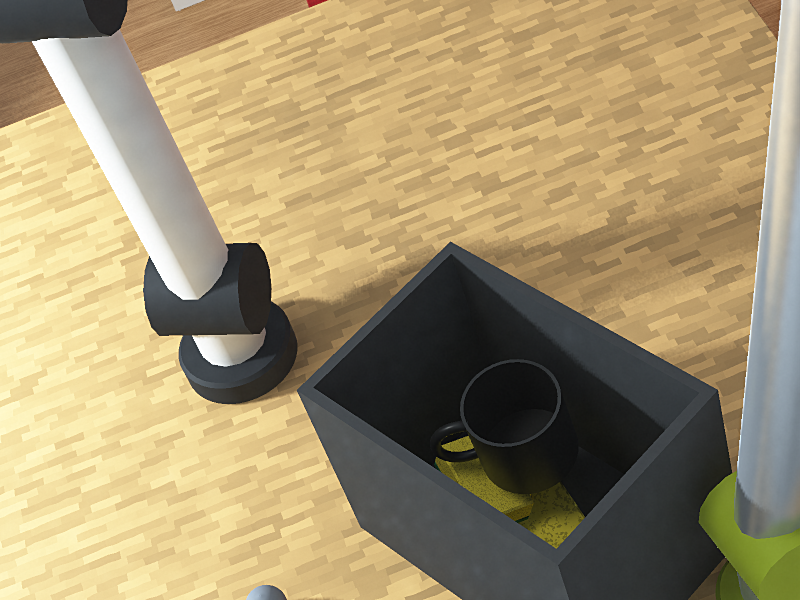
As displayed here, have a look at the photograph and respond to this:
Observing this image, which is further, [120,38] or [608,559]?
[120,38]

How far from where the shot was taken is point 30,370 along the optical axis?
1.929 meters

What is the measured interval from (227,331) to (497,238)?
0.321 m

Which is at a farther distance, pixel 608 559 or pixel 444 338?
pixel 444 338

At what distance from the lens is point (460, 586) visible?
1589mm

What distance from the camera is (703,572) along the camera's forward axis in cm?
156.0

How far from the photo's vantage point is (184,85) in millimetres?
2176

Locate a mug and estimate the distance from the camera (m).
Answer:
(513, 417), 1.627 m

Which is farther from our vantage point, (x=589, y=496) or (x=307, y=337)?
(x=307, y=337)

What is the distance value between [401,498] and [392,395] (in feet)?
0.401

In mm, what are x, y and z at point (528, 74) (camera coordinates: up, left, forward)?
(260, -148, 2042)

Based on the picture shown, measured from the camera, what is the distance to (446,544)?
153.0 centimetres

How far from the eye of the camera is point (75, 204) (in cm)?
208.4

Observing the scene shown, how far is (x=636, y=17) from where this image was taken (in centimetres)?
206.1

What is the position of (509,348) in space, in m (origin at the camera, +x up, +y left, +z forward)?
(-0.045, -0.102, 1.645)

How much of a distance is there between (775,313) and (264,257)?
2.260 ft

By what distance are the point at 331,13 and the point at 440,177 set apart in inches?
13.47

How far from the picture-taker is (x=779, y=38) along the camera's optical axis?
1.097 m
